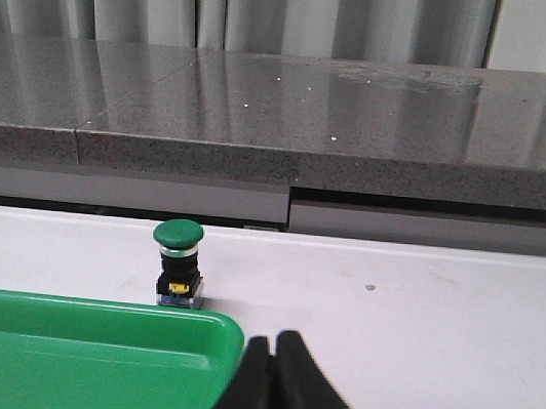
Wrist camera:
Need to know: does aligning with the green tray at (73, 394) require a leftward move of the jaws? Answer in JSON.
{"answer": true}
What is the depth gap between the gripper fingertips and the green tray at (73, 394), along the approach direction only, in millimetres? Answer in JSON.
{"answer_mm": 178}
